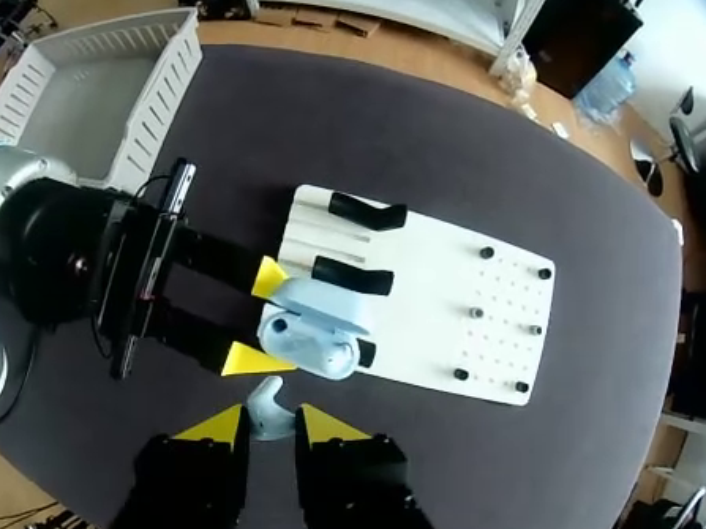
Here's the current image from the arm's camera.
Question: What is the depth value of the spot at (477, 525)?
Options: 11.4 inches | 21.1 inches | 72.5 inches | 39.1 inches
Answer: 11.4 inches

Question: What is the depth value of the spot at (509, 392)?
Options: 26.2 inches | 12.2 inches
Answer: 12.2 inches

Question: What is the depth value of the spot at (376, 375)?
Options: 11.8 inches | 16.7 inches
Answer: 11.8 inches

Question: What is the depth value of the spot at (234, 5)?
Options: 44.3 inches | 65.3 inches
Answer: 44.3 inches

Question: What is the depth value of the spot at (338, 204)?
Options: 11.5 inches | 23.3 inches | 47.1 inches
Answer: 11.5 inches

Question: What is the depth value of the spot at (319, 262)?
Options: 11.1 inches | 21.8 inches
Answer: 11.1 inches

